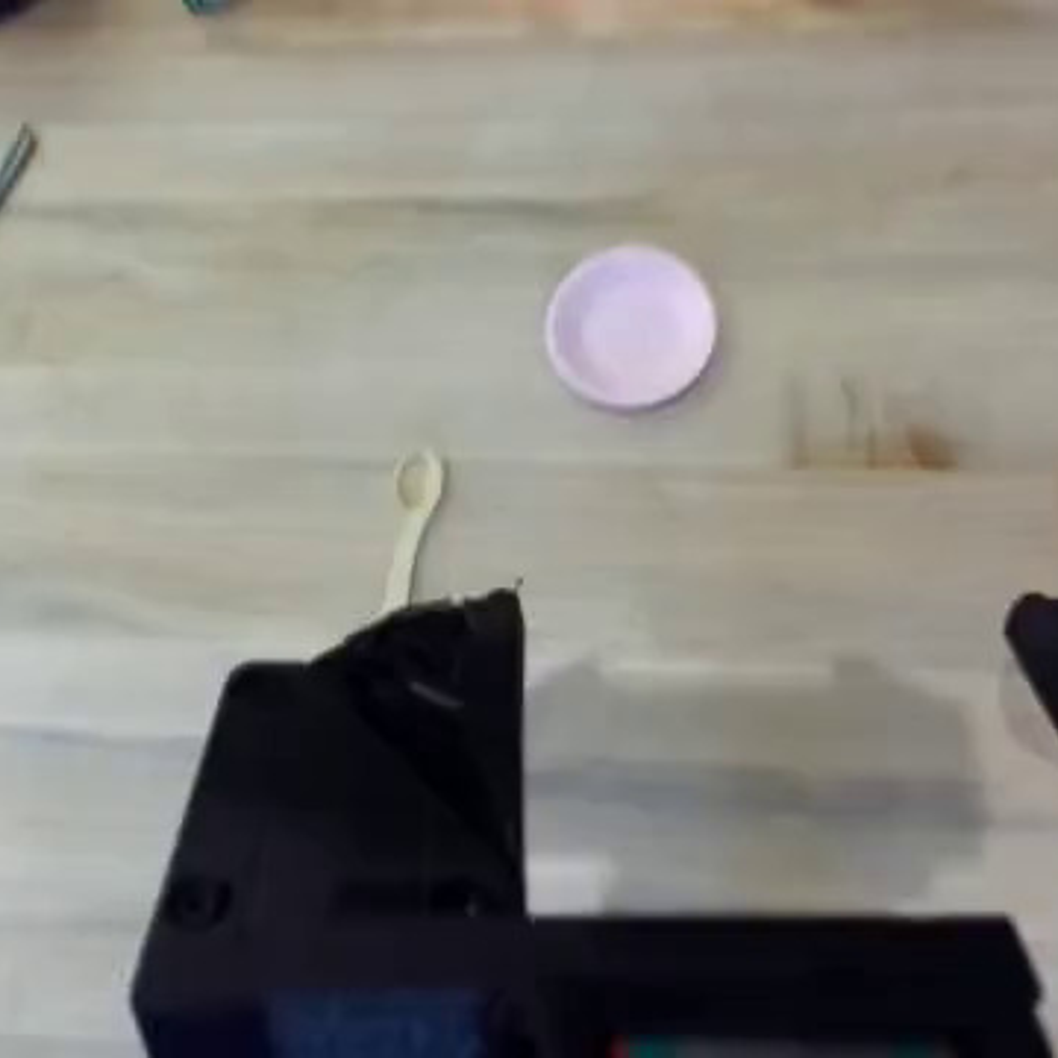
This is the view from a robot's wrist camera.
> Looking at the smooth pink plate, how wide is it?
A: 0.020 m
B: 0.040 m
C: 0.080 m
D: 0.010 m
C
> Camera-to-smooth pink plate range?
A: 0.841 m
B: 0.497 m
B
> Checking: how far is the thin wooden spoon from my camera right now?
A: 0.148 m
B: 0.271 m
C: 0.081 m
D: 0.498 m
D
